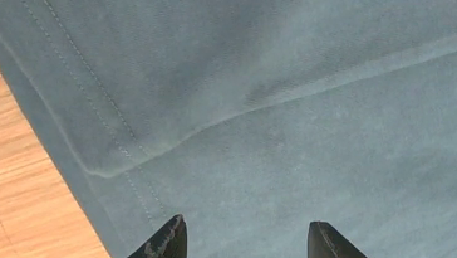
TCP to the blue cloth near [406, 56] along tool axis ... 7 cm
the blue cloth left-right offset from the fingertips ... 6 cm to the right
